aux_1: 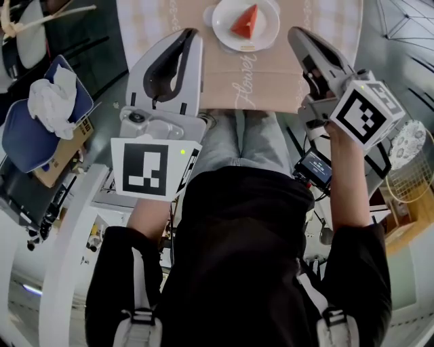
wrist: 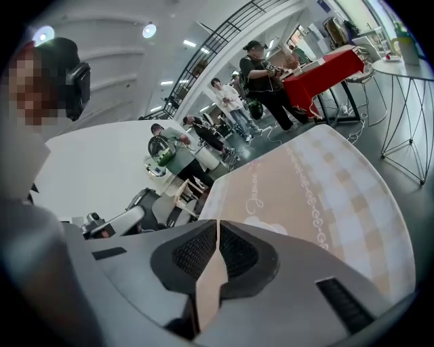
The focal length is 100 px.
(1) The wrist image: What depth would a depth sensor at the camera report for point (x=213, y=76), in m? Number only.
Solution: 3.13
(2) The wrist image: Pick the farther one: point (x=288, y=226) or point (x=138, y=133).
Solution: point (x=138, y=133)
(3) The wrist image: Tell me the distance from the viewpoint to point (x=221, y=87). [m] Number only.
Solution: 2.08
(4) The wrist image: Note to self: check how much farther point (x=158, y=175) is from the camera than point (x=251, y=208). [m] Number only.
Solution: 1.83
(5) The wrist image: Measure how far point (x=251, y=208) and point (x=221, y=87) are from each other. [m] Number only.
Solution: 2.78
